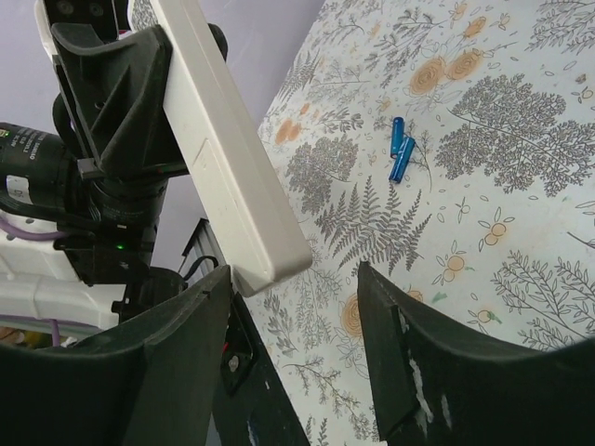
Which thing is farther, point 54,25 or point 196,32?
point 54,25

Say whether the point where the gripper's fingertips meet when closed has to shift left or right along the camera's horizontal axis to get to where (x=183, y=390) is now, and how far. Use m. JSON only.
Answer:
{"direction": "left", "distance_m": 0.026}

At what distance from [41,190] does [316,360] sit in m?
0.27

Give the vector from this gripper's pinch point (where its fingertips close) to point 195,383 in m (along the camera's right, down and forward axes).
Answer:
(-0.026, 0.023, -0.052)

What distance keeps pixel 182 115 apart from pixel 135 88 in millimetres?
39

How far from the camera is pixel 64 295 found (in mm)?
389

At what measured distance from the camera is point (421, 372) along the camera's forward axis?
2.89 inches

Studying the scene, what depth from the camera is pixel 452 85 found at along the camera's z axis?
1.061ft

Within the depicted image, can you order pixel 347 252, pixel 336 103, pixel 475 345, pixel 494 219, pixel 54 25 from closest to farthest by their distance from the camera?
pixel 475 345
pixel 54 25
pixel 494 219
pixel 347 252
pixel 336 103

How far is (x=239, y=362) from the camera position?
44.2 cm

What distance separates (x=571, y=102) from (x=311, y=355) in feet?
0.94

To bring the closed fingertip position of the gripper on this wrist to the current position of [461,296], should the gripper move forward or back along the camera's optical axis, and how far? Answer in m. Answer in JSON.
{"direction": "forward", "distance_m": 0.098}

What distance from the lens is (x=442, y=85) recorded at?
1.095 feet

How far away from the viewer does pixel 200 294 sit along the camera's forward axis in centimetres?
10.9

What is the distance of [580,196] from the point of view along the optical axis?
21.0 cm

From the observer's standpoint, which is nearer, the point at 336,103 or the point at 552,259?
the point at 552,259

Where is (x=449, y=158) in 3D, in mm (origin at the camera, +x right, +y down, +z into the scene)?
(124, -56, 298)

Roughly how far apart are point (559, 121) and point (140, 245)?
12.93 inches

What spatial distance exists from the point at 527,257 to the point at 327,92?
0.37 meters

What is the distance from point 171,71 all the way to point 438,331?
13.9 centimetres

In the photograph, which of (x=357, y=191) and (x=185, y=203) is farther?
(x=185, y=203)

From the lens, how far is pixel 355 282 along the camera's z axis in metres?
0.34

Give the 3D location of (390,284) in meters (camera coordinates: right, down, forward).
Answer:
(0.031, 0.019, 0.121)

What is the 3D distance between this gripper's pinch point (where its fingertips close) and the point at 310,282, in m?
0.25

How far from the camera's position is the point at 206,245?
2.292ft

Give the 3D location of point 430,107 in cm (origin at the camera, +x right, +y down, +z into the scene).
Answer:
(12.3, -11.1, 33.6)

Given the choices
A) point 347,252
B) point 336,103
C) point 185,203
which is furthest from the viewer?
point 185,203
